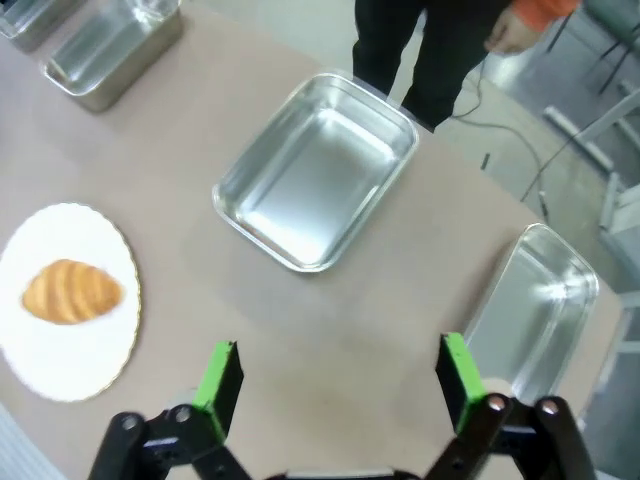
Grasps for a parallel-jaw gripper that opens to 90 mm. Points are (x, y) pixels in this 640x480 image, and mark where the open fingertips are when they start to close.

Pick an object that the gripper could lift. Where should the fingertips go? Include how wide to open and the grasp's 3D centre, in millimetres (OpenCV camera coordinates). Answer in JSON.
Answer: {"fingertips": [[68, 334], [73, 251]], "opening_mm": 89, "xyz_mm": [-265, 48, 315]}

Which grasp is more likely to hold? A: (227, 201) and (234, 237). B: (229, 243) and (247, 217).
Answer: B

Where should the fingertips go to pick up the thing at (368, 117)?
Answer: [[251, 134], [282, 159]]

